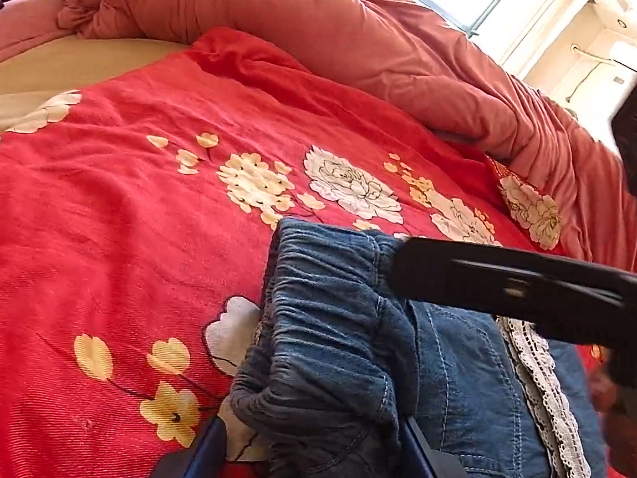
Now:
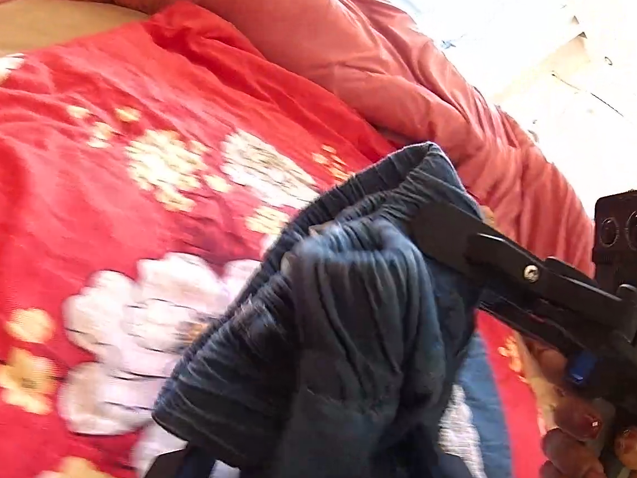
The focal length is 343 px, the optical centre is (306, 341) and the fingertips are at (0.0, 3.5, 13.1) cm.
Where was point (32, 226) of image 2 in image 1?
[148, 254]
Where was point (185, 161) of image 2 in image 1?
[273, 182]
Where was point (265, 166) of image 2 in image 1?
[347, 180]
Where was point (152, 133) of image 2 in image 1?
[236, 156]
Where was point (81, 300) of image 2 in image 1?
[220, 327]
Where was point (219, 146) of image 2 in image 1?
[301, 164]
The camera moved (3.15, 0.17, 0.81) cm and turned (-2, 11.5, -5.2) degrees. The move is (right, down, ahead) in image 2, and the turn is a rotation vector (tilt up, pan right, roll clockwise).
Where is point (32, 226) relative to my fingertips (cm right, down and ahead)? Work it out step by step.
Match in image 1: (148, 254)
Lens distortion: too large to triangulate
Depth by eye ≈ 11.3 cm
Right of the camera ≈ -12.6 cm
Down from the camera ≈ -5.3 cm
From the fingertips = (right, down, depth) − fingertips = (-12.6, -5.3, 11.3) − (0.0, 3.5, 13.1) = (-12.6, -8.8, -1.8) cm
Between the fingers? no
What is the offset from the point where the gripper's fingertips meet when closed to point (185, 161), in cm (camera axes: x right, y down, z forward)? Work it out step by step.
Match in image 1: (273, 182)
Lens distortion: too large to triangulate
Depth by eye ≈ 22.2 cm
Right of the camera ≈ -9.2 cm
Down from the camera ≈ -13.6 cm
From the fingertips = (right, down, depth) − fingertips = (-9.2, -13.6, 22.2) − (0.0, 3.5, 13.1) = (-9.2, -17.1, 9.1) cm
Between the fingers? no
